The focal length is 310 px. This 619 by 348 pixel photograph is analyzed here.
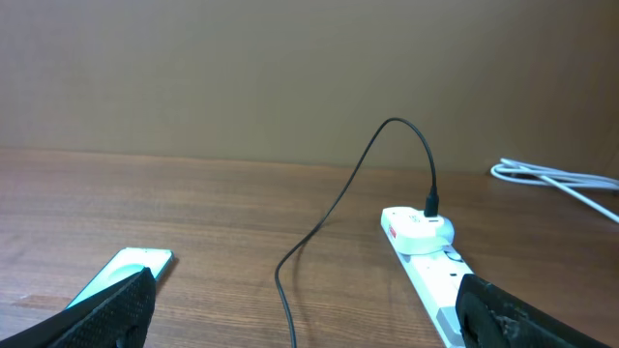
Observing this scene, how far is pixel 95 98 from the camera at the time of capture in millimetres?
631

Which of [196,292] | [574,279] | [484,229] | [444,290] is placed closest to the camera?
[444,290]

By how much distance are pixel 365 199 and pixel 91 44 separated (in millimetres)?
582

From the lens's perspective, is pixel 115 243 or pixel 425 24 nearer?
pixel 115 243

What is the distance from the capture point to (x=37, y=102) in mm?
646

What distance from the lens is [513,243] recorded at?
423 mm

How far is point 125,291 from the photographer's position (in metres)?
0.079

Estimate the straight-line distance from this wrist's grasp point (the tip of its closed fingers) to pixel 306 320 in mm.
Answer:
235

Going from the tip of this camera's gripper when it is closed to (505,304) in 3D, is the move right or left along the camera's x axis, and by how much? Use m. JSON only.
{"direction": "right", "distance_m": 0.047}

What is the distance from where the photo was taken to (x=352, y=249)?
403 millimetres

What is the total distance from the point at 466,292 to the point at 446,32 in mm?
551

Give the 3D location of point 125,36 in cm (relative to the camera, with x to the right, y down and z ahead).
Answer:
(-33.4, -25.2, 57.4)

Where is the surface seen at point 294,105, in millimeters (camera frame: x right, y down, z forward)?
(-23, -130, 607)

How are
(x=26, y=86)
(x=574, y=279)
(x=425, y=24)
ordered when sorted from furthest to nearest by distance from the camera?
(x=26, y=86) > (x=425, y=24) > (x=574, y=279)

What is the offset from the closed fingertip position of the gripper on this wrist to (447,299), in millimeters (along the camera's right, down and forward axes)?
(135, 86, 204)

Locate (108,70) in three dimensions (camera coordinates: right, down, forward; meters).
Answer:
(-0.384, -0.200, 0.604)

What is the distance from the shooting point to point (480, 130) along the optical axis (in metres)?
0.599

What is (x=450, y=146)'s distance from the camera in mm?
619

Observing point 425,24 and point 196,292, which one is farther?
point 425,24

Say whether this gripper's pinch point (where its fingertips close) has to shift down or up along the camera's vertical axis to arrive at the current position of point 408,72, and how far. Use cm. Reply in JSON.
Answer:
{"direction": "up", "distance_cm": 21.7}

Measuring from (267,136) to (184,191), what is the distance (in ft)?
0.647

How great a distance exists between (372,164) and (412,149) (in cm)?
8.4

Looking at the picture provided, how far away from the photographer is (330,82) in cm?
58.2

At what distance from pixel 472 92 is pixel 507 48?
0.282ft

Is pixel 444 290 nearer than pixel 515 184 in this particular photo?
Yes

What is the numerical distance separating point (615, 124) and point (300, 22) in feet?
1.990

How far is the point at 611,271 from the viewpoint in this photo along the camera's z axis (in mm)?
378
